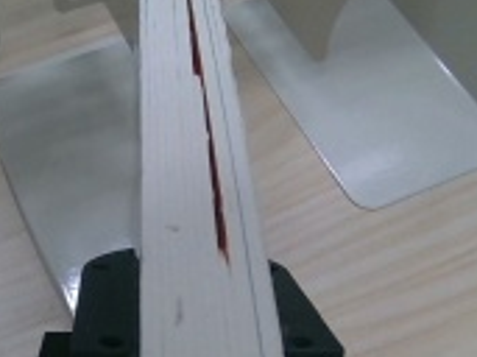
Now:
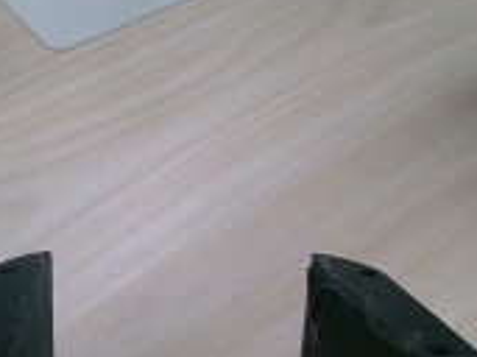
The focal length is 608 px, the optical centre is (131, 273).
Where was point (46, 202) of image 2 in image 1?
out of view
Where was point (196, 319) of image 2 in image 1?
out of view
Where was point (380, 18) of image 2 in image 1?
out of view
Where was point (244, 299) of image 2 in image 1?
out of view
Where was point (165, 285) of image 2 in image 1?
out of view
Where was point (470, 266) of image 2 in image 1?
out of view
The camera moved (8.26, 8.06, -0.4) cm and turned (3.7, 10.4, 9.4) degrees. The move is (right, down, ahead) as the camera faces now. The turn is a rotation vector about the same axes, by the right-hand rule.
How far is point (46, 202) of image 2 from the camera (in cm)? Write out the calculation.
In image 1: out of view, so can't triangulate
Depth by eye ≈ 23.9 cm
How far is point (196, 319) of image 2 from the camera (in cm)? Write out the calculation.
In image 1: out of view, so can't triangulate
Depth by eye ≈ 21.9 cm
